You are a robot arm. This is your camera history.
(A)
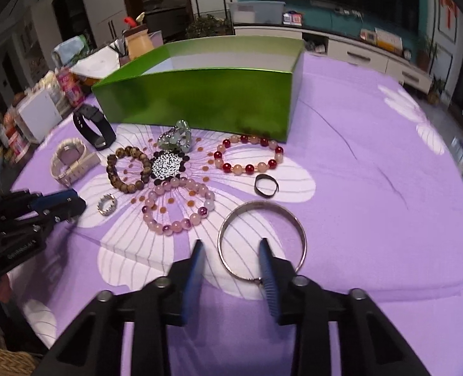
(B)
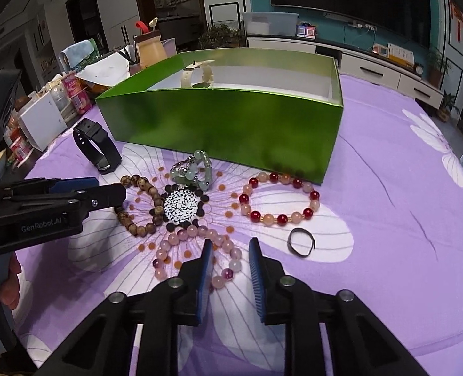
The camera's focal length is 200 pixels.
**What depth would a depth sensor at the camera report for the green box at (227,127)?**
0.154 m

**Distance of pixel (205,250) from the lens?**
0.108 m

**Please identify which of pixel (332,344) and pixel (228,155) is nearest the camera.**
pixel (332,344)

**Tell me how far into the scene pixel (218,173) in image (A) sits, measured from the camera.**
0.173 m

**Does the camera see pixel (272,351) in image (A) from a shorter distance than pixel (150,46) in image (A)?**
yes

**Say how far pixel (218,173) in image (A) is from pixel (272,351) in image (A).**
0.146 m

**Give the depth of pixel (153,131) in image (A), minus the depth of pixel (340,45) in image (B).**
-0.975 m

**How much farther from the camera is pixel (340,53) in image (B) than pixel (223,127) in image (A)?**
1.019 m

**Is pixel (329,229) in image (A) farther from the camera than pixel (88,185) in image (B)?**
no

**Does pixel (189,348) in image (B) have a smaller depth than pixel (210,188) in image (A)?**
yes

